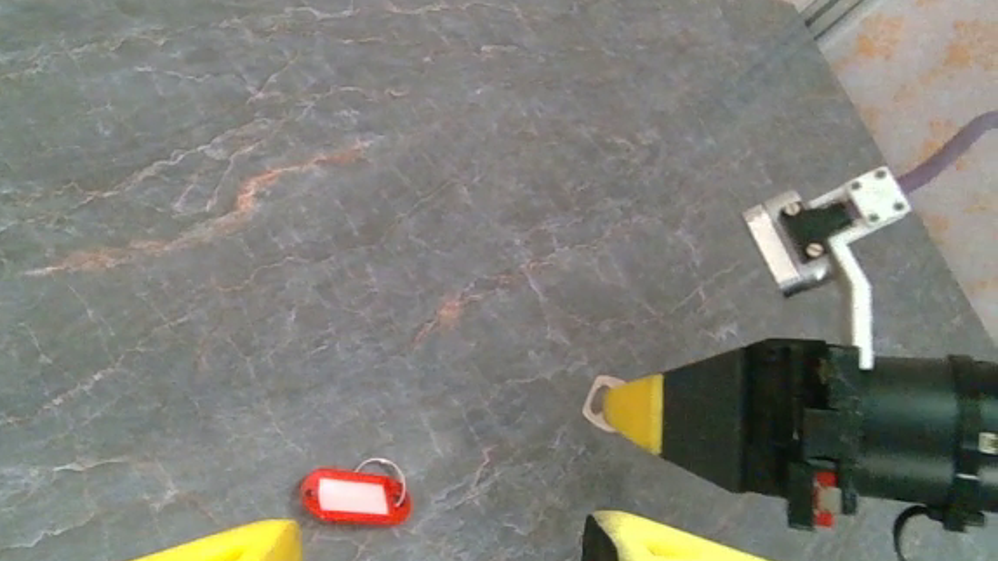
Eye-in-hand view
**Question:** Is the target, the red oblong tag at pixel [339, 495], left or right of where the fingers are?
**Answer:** Left.

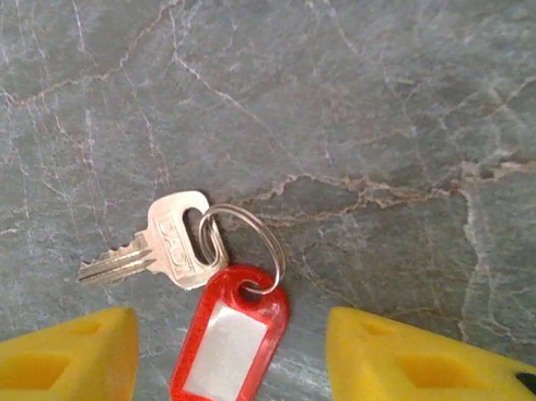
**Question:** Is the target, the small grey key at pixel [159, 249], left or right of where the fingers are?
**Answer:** Left.

